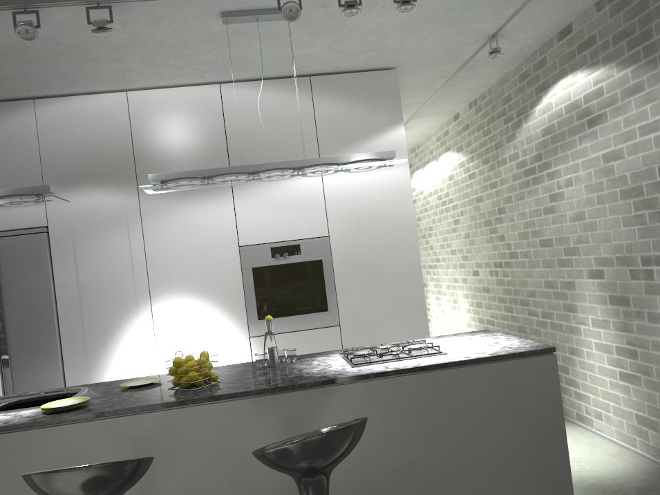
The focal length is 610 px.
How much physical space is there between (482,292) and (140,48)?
4357 millimetres

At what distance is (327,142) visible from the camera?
15.8 ft

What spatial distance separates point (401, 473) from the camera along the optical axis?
9.36 ft

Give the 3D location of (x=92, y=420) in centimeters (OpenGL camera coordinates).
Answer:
(-105, -77, -271)

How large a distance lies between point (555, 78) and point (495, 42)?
529 mm

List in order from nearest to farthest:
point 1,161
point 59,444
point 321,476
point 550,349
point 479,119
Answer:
point 321,476, point 59,444, point 550,349, point 1,161, point 479,119

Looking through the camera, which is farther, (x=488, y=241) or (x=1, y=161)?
(x=488, y=241)

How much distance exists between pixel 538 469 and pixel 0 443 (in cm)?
246

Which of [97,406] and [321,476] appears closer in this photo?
[321,476]

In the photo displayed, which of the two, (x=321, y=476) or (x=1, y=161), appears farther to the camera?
(x=1, y=161)

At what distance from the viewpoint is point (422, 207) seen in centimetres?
860

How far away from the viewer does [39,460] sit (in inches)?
105

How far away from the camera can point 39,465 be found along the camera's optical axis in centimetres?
267

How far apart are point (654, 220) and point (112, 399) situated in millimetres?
3212

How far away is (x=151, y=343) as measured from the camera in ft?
15.0

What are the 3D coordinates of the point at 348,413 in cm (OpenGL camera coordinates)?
(9, -77, -284)

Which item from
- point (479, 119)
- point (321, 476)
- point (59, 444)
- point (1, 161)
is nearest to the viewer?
point (321, 476)

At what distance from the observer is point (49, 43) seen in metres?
3.64

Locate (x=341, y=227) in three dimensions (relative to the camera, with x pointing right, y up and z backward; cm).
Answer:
(9, 15, -479)

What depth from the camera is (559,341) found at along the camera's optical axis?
504 cm

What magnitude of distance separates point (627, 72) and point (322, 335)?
2.75 metres

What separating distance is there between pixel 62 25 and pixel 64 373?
2.49 meters

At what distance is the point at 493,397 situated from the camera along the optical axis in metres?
2.92
